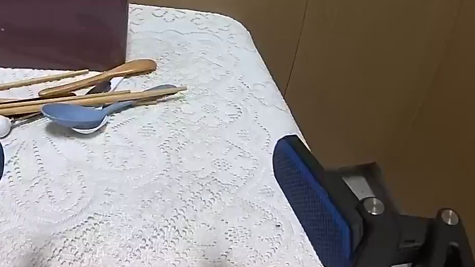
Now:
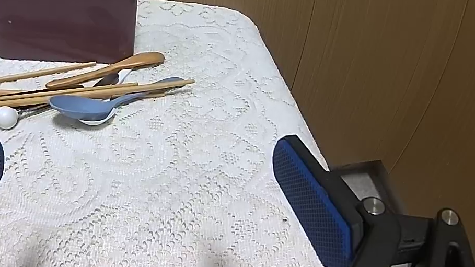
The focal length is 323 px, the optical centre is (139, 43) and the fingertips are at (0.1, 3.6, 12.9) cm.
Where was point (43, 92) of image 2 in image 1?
[36, 101]
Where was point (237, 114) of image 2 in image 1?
[229, 121]
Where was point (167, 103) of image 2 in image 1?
[159, 110]
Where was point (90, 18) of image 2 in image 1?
[82, 25]
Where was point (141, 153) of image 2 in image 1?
[134, 160]
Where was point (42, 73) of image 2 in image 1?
[34, 81]
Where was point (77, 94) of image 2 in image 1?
[70, 102]
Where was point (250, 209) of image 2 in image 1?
[243, 215]
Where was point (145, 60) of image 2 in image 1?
[137, 67]
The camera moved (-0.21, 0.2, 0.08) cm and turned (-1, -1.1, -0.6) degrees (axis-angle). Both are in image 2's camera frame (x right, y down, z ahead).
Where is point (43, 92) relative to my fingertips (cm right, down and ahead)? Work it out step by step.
Match in image 1: (36, 101)
Lens distortion: small
Corrected for the turn = (36, 101) rotated by (1, 1.1, 0.6) degrees = (43, 94)
Parallax in y = 94 − 92 = 2 px, too small to triangulate
Depth ≈ 30.9 cm
Right of the camera ≈ -9.5 cm
Down from the camera ≈ 5.0 cm
From the fingertips = (right, down, depth) − fingertips = (-9.5, 5.0, 30.9) − (0.1, 3.6, 12.9) = (-9.6, 1.4, 18.0) cm
Between the fingers? no
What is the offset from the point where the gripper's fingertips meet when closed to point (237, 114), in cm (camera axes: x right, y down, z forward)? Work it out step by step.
Match in image 1: (229, 121)
Lens distortion: small
Corrected for the turn = (229, 121) rotated by (1, 1.1, 0.6) degrees = (235, 116)
Parallax in x = 235 − 237 = -2 px, too small to triangulate
Depth ≈ 31.0 cm
Right of the camera ≈ 9.9 cm
Down from the camera ≈ 7.3 cm
From the fingertips = (right, down, depth) − fingertips = (9.9, 7.3, 31.0) − (0.1, 3.6, 12.9) = (9.8, 3.7, 18.1) cm
Between the fingers? no
